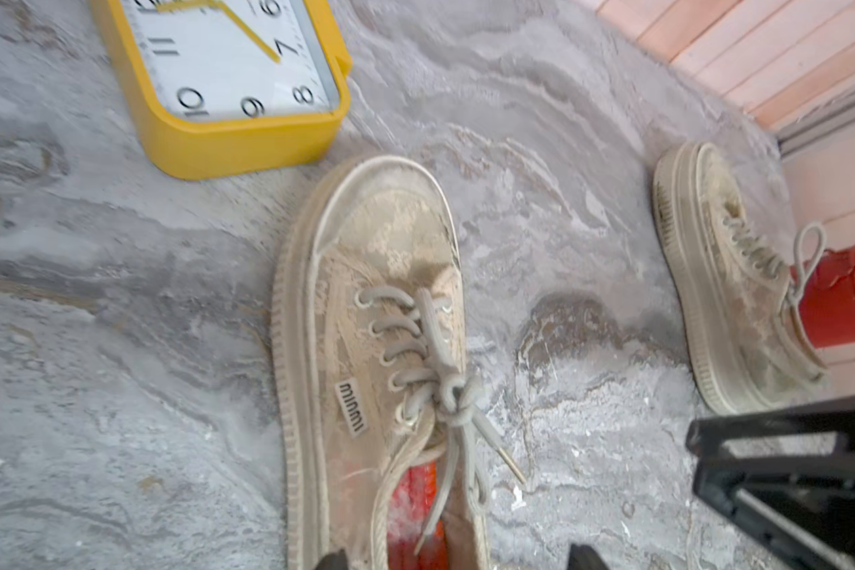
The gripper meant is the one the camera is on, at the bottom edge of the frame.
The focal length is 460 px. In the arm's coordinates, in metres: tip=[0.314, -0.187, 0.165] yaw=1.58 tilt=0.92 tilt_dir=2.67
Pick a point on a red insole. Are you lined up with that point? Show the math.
Red insole: pixel (426, 562)
Spot straight below the gripper: (311, 518)
Error right in the image ≈ 0.051 m
Error up in the image ≈ -0.019 m
Image right, in the arm's axes = (cos(yaw), sin(yaw)) = (cos(1.58), sin(1.58)) = (-0.009, 1.000)
Image up, in the arm's axes = (-sin(yaw), cos(yaw)) = (-1.000, -0.009)
Move = error right · image right + error up · image up = 0.051 · (-0.009, 1.000) + (-0.019) · (-1.000, -0.009) = (0.019, 0.051) m
Goal = tip + move = (0.314, -0.187) + (0.019, 0.051) = (0.333, -0.136) m
Distance to move = √(0.019² + 0.051²) = 0.054 m
Lined up (within 0.02 m)? 0.054 ≥ 0.02, so no
